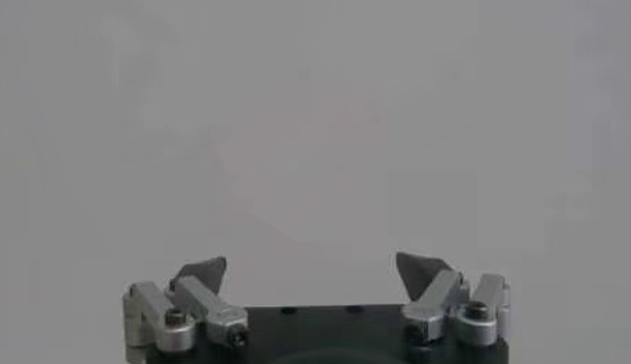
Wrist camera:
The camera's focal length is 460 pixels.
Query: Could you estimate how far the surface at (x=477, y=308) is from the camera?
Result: That's 16 centimetres.
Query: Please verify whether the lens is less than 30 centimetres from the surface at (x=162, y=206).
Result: no
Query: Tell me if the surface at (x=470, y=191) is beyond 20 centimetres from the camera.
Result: yes
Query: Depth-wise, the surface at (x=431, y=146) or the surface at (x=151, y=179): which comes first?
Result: The surface at (x=431, y=146), it seems.
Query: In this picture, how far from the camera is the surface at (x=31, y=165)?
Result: Close to 55 centimetres.
